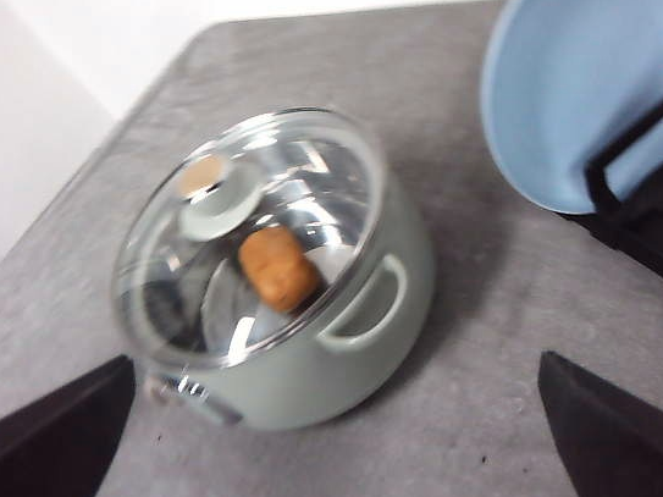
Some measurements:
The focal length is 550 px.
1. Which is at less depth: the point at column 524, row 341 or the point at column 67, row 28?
point at column 524, row 341
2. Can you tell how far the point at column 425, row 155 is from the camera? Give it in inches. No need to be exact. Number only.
23
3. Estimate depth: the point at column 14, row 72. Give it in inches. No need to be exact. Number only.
54
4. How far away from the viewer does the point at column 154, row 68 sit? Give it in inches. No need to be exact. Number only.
50
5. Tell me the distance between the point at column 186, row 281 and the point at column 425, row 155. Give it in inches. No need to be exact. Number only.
11
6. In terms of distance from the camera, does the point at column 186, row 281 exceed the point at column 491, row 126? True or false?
True.
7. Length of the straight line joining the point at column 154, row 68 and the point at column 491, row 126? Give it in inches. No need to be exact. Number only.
42
